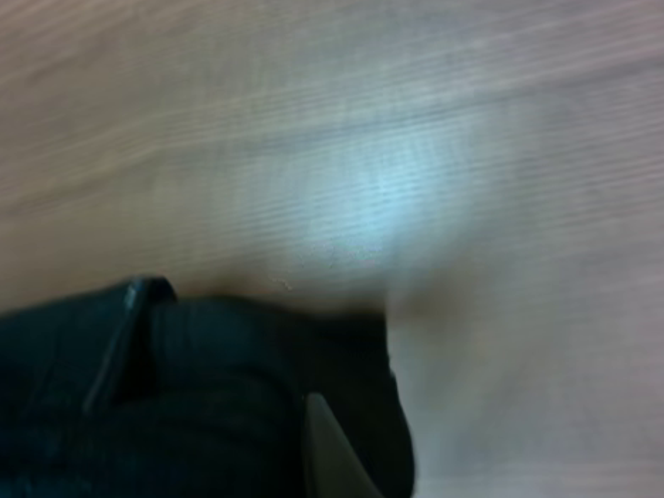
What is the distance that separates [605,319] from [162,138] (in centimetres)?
27.9

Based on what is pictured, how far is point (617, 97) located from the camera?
25.3 cm

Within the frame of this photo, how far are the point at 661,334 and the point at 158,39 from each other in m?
0.338

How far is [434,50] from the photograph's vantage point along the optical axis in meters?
0.266

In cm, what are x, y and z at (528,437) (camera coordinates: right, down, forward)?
(10.7, 10.4, 26.2)

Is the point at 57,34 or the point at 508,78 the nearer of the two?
the point at 508,78

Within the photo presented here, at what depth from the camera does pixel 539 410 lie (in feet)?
0.857

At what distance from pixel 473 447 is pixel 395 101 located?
0.661 ft

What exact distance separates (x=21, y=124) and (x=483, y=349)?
0.340 metres

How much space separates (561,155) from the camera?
10.14 inches

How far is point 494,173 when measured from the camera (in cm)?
26.3

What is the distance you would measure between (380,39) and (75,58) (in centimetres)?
20.6

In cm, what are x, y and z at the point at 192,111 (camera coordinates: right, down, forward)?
(-9.0, -8.8, 28.8)

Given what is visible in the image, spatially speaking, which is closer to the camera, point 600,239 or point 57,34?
point 600,239

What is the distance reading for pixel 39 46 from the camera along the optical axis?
0.995 feet

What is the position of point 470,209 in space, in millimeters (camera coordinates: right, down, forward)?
(76, -22, 265)

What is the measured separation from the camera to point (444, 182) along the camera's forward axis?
0.266m

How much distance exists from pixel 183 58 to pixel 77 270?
160 mm

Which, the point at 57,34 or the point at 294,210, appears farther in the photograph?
the point at 57,34

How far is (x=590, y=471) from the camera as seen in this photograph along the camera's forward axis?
25.8 centimetres

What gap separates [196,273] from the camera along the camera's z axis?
0.949ft
